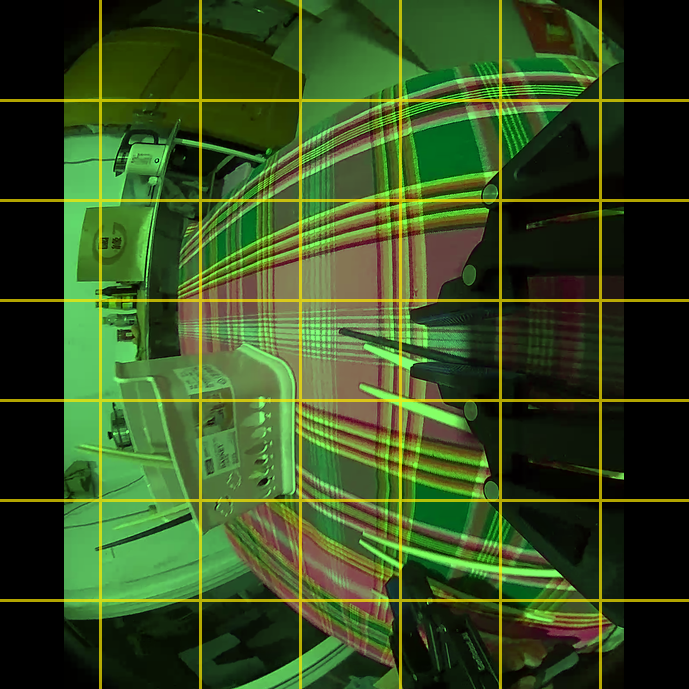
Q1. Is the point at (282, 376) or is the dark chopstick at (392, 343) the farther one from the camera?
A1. The point at (282, 376)

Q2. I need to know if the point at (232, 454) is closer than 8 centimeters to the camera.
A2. No

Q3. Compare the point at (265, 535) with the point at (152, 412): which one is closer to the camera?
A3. The point at (152, 412)

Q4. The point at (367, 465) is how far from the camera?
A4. Around 16.9 centimeters

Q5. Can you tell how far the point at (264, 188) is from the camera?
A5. Around 20.7 centimeters

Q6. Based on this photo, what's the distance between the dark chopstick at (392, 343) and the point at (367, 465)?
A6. Around 8.7 centimeters

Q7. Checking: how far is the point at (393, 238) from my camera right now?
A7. Around 13.8 centimeters

